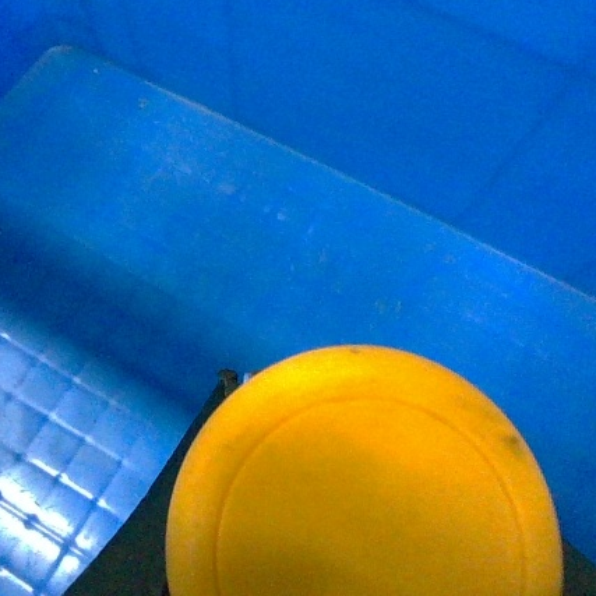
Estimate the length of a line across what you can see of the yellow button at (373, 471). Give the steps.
Real size ≈ 4.1 cm
Endpoints: (180, 471), (539, 471)
Size in pixels = 539 − 180 = 359 px
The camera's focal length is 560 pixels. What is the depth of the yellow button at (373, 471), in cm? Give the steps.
Depth = focal length × real size / size in pixels = 560 × 4.1 / 359 = 6.4 cm
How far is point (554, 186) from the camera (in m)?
0.235
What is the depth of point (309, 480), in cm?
6.2
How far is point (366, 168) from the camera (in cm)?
29.9
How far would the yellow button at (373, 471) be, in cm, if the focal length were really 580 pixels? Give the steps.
Depth = focal length × real size / size in pixels = 580 × 4.1 / 359 = 6.6 cm
